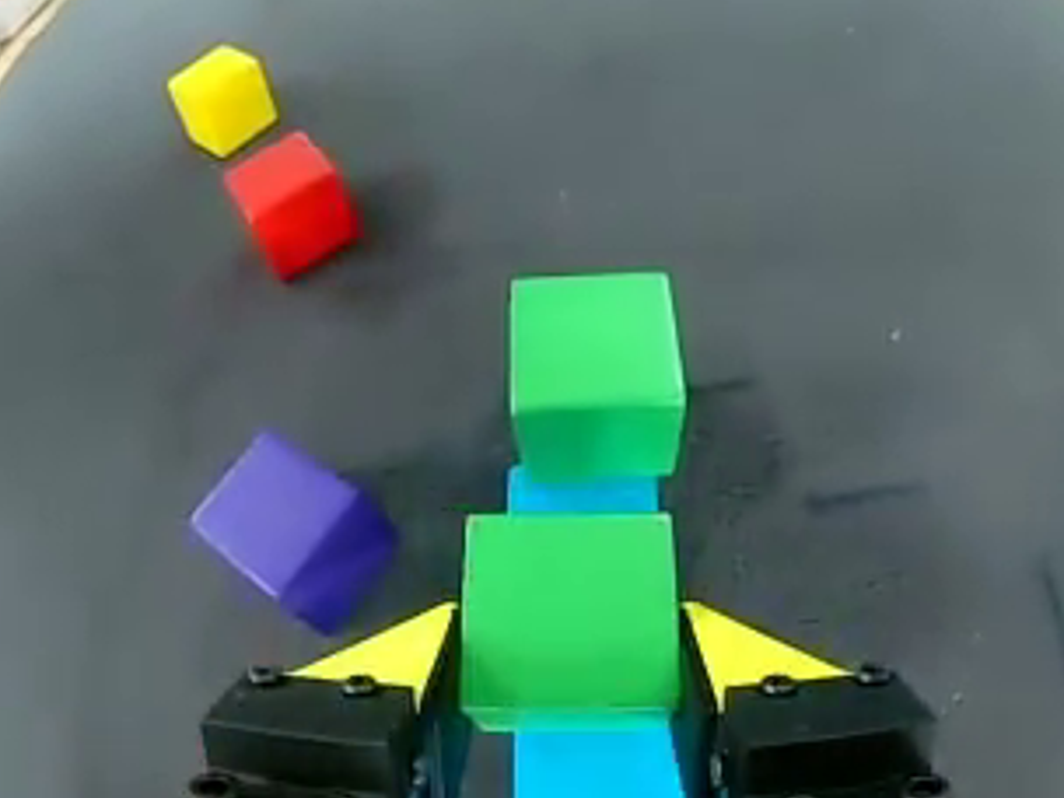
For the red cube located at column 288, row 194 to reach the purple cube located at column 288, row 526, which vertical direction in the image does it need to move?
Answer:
down
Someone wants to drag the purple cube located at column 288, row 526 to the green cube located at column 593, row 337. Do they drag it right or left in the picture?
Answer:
right
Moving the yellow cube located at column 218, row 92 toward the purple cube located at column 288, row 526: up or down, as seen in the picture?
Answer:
down
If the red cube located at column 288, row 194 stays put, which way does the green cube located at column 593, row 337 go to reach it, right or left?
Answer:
left
